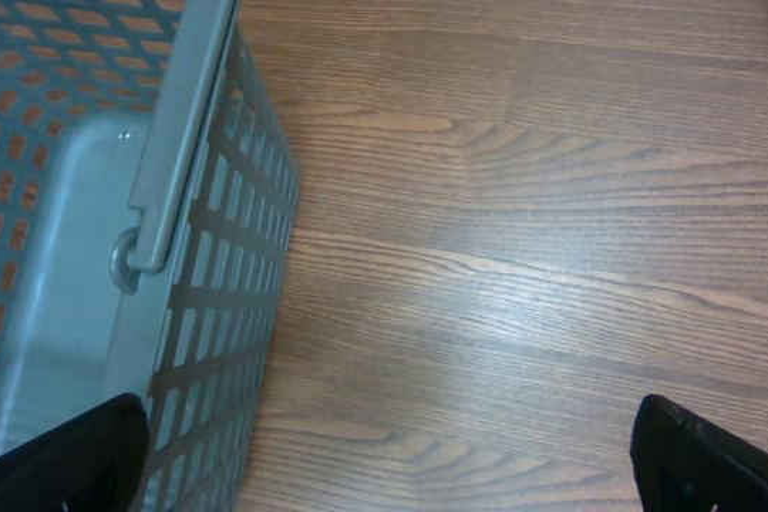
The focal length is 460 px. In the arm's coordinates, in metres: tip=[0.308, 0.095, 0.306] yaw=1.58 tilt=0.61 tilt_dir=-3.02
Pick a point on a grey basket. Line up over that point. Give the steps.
Grey basket: pixel (113, 184)
Going straight down, the gripper lands at: (406, 350)
Error right in the image ≈ -0.284 m
Error up in the image ≈ 0.152 m
Image right, in the arm's axes = (cos(yaw), sin(yaw)) = (cos(1.58), sin(1.58)) = (-0.009, 1.000)
Image up, in the arm's axes = (-sin(yaw), cos(yaw)) = (-1.000, -0.009)
Move = error right · image right + error up · image up = -0.284 · (-0.009, 1.000) + 0.152 · (-1.000, -0.009) = (-0.149, -0.285) m
Target = tip + move = (0.308, 0.095) + (-0.149, -0.285) = (0.159, -0.190) m
Length of the move = √((-0.149)² + (-0.285)²) = 0.322 m
Already lined up (within 0.02 m)? 0.322 ≥ 0.02, so no
